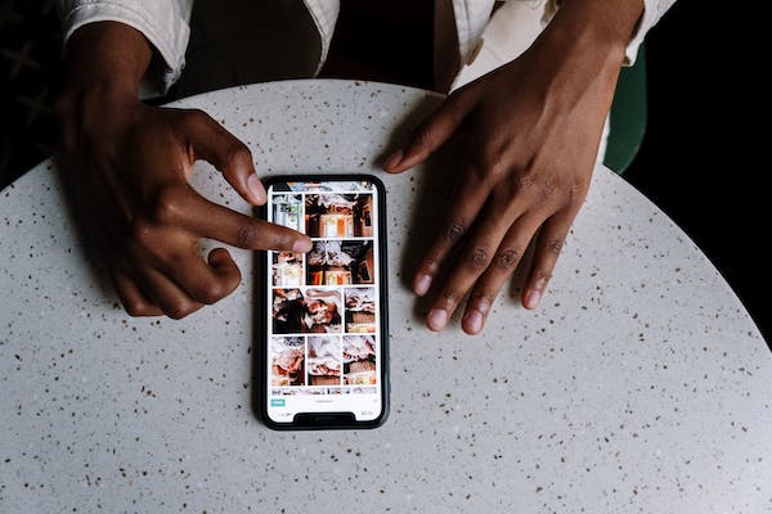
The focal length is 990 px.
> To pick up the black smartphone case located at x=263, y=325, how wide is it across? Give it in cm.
Around 7.7cm.
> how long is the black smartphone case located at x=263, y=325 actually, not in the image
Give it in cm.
Around 15.0cm.
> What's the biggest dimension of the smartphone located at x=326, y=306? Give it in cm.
Around 15.3cm.
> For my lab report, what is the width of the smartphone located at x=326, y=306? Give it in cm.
Around 7.6cm.
